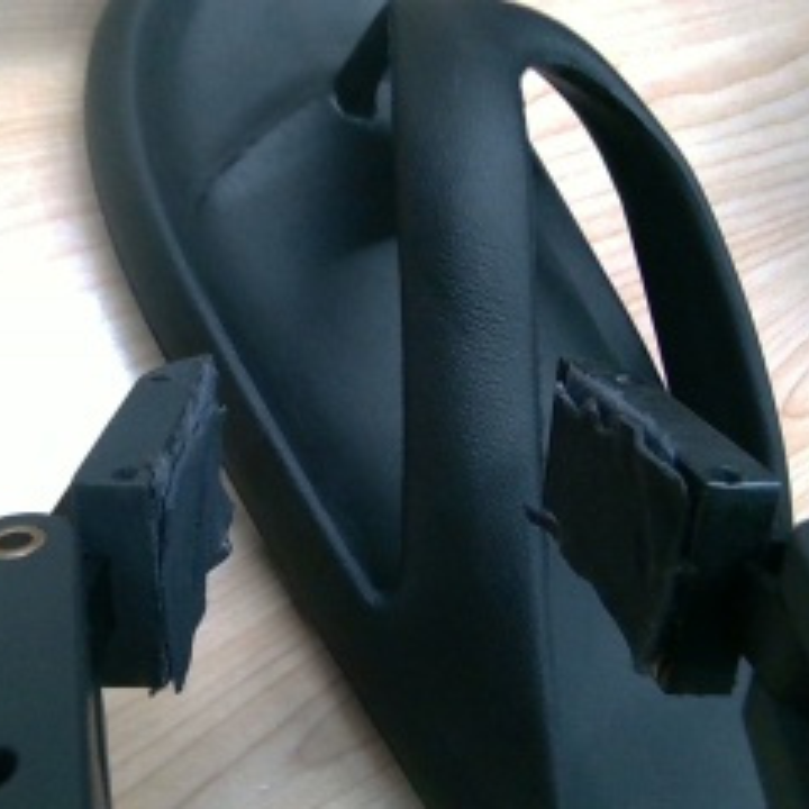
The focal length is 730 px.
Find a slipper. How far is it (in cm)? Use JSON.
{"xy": [352, 244], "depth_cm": 17.2}
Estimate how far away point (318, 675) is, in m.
0.153
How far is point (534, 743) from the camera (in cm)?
12.3
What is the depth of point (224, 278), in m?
0.151
